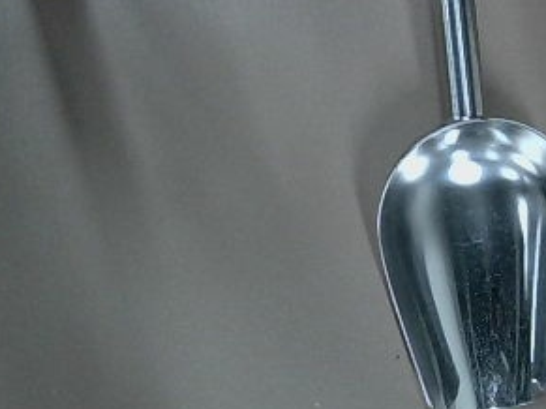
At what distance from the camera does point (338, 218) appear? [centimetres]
42.8 centimeters
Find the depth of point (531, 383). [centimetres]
40.7 centimeters
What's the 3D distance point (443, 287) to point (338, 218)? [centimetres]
6.3 centimeters
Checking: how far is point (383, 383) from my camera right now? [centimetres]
42.5 centimeters
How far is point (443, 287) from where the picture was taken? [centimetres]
40.2 centimeters
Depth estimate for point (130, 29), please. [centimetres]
43.2 centimeters
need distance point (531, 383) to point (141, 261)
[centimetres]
19.7 centimeters
